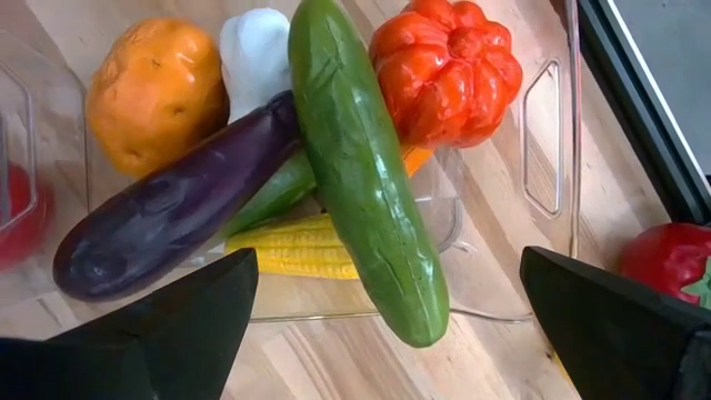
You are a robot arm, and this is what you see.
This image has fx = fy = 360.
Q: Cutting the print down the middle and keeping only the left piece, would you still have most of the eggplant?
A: yes
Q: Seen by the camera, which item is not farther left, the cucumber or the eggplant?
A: the cucumber
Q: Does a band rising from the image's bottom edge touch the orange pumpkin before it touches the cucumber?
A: no
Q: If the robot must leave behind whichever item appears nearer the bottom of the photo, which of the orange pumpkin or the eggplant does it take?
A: the orange pumpkin
